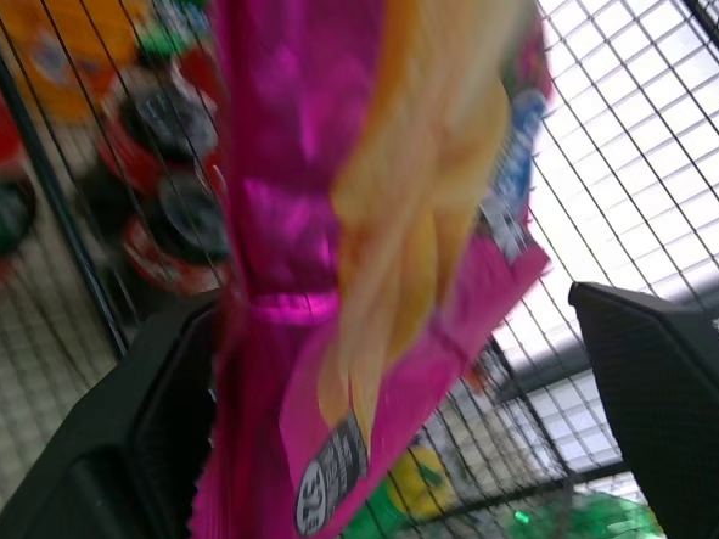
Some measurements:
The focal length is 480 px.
Estimate the camera's range to the spot at pixel column 262, row 327.
(1) 12.7 centimetres
(2) 6.6 centimetres
(2) 6.6 centimetres
Relative to the camera, is the spot at pixel column 153, row 152 nearer than the spot at pixel column 156, row 494?
(1) Yes
(2) No
(2) No
Which object lies further away from the lens, the spot at pixel column 7, row 359 or the spot at pixel column 254, row 415?
(1) the spot at pixel column 7, row 359
(2) the spot at pixel column 254, row 415
(1) the spot at pixel column 7, row 359
Estimate the camera's range to the spot at pixel column 157, row 342.
(1) 7.2 centimetres
(2) 4.1 centimetres
(1) 7.2 centimetres
